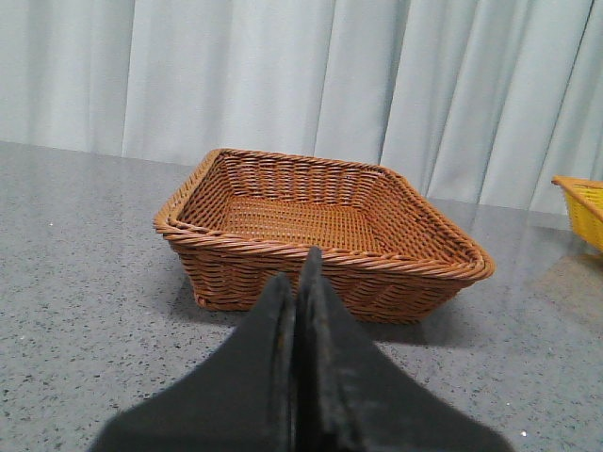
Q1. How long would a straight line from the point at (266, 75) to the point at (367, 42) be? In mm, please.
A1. Estimated: 170 millimeters.

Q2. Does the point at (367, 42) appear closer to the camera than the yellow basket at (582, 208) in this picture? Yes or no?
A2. No.

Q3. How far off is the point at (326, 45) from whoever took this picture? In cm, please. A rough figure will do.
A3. It's 73 centimeters away.

